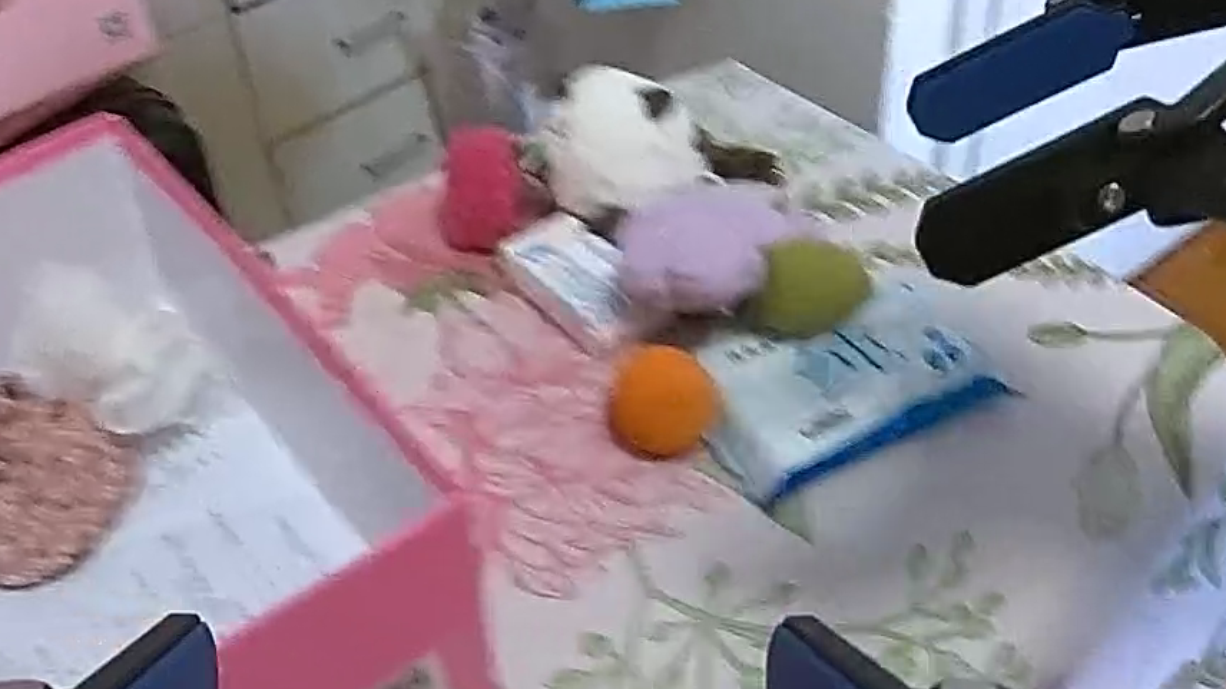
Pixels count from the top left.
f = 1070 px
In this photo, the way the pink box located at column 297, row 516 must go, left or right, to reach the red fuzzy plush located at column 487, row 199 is right.
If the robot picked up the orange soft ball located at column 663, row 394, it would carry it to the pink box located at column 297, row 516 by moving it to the left in the frame.
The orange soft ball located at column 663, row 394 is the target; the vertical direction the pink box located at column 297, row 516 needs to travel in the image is up.
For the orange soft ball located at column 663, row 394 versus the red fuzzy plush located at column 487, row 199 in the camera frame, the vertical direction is down.
